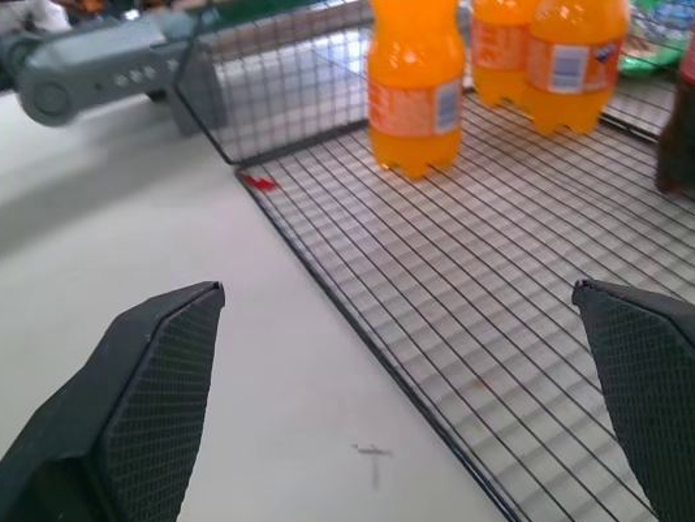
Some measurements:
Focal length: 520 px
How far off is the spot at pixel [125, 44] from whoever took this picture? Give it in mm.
Maybe 379 millimeters.
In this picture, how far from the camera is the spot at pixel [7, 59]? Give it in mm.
Close to 363 millimeters.
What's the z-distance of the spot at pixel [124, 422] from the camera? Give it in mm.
The camera is 61 millimeters from the spot at pixel [124, 422].
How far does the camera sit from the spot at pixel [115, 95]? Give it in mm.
About 382 millimeters from the camera.
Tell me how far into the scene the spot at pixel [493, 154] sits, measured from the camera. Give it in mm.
I'd estimate 368 millimeters.
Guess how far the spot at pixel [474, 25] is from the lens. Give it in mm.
Its depth is about 394 millimeters.
